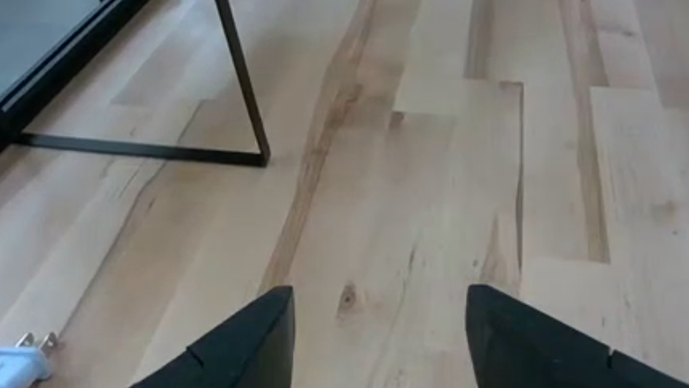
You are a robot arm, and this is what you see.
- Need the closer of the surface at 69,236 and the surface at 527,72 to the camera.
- the surface at 69,236
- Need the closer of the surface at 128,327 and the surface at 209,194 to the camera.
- the surface at 128,327
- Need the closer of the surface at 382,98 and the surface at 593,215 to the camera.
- the surface at 593,215
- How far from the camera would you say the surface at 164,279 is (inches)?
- 11.0 inches
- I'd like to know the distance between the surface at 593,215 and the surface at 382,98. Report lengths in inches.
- 6.4 inches
